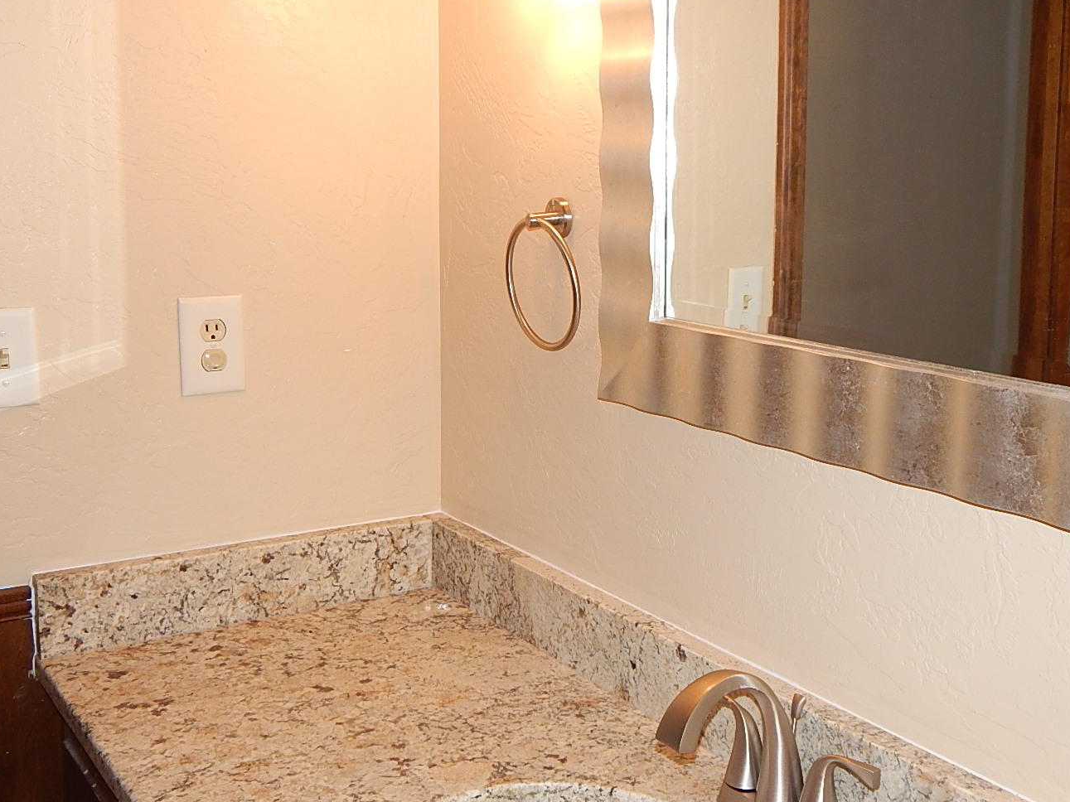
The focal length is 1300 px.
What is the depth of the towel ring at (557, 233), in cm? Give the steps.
Edges: (548, 201), (563, 349)
Actual size ~ 17.6 cm
Size in the image = sqrt((563 - 548)**2 + (349 - 201)**2) = 149 px
Distance from the camera = focal length * actual size / size in the image = 1300 * 17.6 / 149 = 153.6 cm
